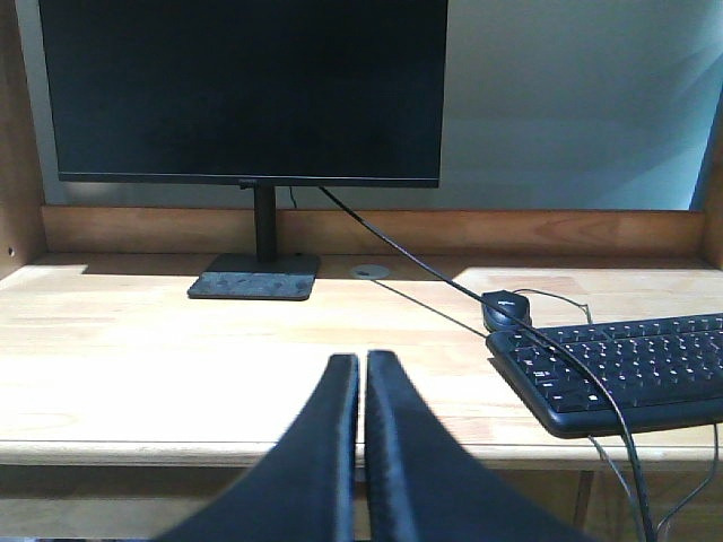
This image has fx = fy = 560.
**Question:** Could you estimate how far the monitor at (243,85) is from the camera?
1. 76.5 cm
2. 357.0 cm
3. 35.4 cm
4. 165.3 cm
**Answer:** 1.

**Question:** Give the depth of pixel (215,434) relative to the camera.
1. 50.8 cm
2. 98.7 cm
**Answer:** 1.

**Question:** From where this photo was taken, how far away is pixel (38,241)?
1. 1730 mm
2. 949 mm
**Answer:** 2.

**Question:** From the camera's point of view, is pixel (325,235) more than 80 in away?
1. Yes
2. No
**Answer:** 2.

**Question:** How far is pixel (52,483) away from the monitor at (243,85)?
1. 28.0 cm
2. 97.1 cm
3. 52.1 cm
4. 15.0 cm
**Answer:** 3.

